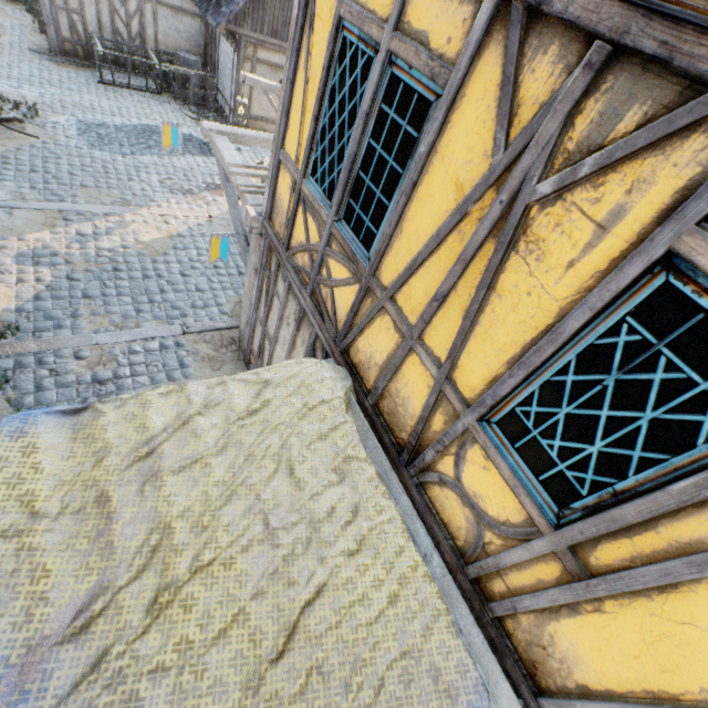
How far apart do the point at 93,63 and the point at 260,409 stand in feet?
58.5

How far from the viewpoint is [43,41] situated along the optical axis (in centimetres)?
1332

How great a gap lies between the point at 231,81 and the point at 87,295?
10701 millimetres

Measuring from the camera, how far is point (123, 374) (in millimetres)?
5969

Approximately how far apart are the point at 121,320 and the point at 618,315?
7.52m

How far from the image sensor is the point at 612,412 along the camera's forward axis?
5.41 ft

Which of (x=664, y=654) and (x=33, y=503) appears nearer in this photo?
(x=664, y=654)

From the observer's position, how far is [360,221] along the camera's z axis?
3059 millimetres

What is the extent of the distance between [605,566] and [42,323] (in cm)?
805

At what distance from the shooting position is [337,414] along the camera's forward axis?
10.1ft

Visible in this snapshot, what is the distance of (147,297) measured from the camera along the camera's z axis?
7.19 m

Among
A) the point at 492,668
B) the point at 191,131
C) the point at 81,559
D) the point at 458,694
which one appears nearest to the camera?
the point at 81,559

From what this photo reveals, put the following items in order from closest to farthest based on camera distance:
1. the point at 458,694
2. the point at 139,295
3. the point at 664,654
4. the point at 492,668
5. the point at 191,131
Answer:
the point at 664,654, the point at 458,694, the point at 492,668, the point at 139,295, the point at 191,131

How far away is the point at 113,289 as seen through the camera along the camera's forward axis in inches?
277

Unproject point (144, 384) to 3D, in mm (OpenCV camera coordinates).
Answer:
(-3539, 514, 5977)

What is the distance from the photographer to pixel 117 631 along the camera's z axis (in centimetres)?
180

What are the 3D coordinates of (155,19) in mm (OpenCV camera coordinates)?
(-7411, -12488, 13211)

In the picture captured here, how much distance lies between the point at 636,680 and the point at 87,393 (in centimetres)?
685

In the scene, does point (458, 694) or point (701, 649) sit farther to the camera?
point (458, 694)

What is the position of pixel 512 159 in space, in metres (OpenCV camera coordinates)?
(0.82, -1.01, 1.83)

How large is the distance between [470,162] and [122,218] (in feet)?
30.0

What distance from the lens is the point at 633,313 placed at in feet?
4.99

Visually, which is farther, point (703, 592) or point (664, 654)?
point (664, 654)
